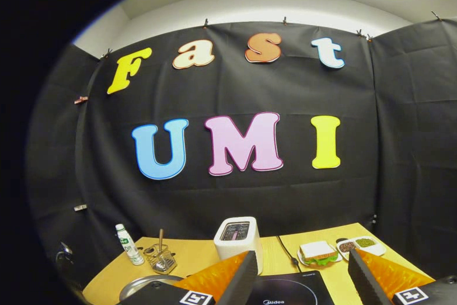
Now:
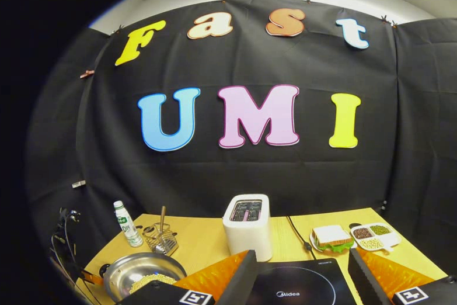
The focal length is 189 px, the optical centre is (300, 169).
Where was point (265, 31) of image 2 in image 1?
[244, 59]
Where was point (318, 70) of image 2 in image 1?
[297, 95]
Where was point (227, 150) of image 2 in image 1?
[217, 177]
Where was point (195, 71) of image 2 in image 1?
[182, 101]
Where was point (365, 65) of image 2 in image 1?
[342, 84]
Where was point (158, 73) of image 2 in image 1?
[148, 104]
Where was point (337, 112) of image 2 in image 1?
[318, 134]
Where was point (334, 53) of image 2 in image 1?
[311, 75]
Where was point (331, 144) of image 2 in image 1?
[315, 165]
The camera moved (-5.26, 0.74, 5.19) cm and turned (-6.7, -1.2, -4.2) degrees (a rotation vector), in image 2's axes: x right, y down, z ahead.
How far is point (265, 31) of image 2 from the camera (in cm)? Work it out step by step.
In image 1: (244, 59)
Lens distortion: too large to triangulate
Depth by eye ~ 65.4 cm
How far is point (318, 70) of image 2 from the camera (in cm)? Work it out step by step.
In image 1: (297, 95)
Lens distortion: too large to triangulate
Depth by eye ~ 78.0 cm
